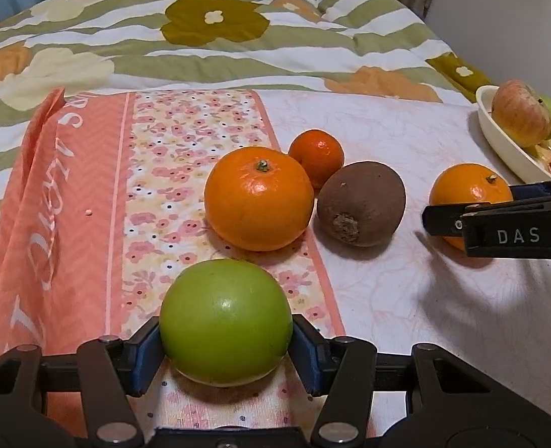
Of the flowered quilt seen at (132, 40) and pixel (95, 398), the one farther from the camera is the flowered quilt seen at (132, 40).
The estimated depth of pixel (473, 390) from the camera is eight centimetres.
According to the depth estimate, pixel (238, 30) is eighty centimetres from the camera.
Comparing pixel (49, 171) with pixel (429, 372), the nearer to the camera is pixel (429, 372).
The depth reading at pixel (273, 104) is thirty-two centimetres.
